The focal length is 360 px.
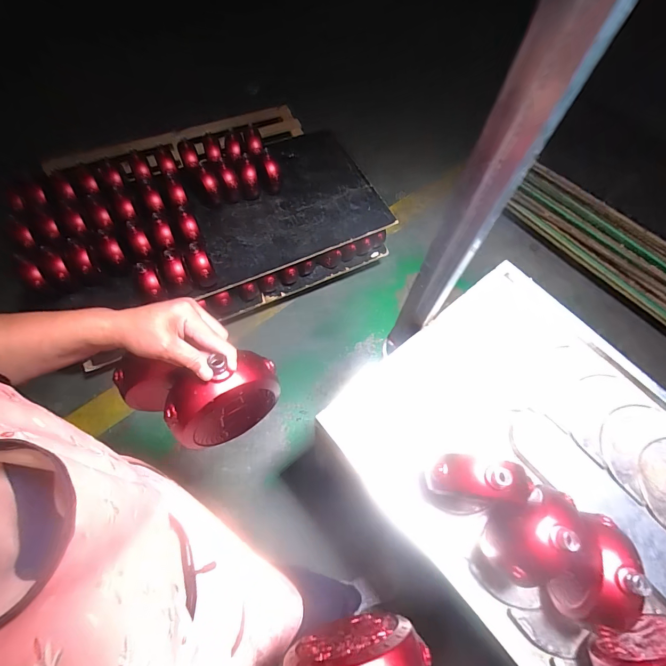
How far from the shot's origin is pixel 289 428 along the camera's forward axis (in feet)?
4.258

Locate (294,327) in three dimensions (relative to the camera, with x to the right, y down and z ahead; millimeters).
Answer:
(-158, -23, 1462)

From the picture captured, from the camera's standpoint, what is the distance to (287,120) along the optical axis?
1705 mm

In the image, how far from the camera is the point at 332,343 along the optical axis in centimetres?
145.4

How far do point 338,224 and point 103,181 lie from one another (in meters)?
0.780

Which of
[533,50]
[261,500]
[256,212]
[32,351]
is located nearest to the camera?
[533,50]

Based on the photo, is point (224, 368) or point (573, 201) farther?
point (573, 201)

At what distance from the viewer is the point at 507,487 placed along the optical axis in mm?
468

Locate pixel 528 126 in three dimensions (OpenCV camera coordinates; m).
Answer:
(0.196, -0.207, 0.357)

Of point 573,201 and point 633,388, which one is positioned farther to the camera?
point 573,201

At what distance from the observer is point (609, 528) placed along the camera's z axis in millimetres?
484

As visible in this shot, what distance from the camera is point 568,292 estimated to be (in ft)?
5.420

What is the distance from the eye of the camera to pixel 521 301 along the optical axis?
75.4cm

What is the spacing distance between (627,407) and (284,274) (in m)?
1.016

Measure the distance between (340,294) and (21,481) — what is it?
139.4 cm

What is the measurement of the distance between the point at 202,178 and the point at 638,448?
132.7 centimetres

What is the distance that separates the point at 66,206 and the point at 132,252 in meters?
0.254

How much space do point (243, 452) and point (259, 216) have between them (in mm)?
849

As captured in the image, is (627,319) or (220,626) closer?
(220,626)

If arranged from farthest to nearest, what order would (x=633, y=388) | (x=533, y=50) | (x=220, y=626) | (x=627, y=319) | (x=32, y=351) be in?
(x=627, y=319)
(x=633, y=388)
(x=220, y=626)
(x=32, y=351)
(x=533, y=50)

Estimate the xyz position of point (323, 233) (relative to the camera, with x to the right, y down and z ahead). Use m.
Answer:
(-0.035, -0.357, 1.276)

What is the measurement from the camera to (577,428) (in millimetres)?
650

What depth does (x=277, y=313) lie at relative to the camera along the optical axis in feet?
4.825
